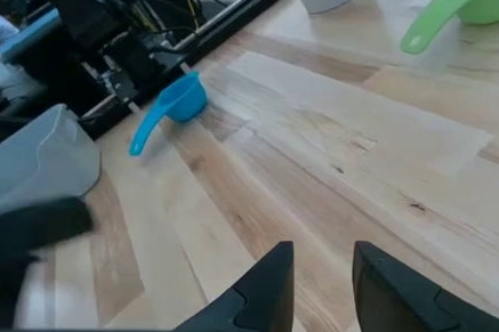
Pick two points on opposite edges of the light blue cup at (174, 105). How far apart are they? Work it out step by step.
Actual span ~ 10.9 cm
Endpoints: (134, 136), (202, 85)
Apparent span = sqrt((202 - 134)**2 + (136 - 85)**2) = 85 px
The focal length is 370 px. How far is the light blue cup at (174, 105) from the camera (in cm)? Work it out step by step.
Depth = focal length * actual span / apparent span = 370 * 10.9 / 85 = 47.4 cm
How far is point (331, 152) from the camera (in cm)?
31.0
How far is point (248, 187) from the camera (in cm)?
33.0
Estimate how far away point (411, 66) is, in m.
0.338
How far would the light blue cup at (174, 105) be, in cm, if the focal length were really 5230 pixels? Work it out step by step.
Depth = focal length * actual span / apparent span = 5230 * 10.9 / 85 = 670.7 cm
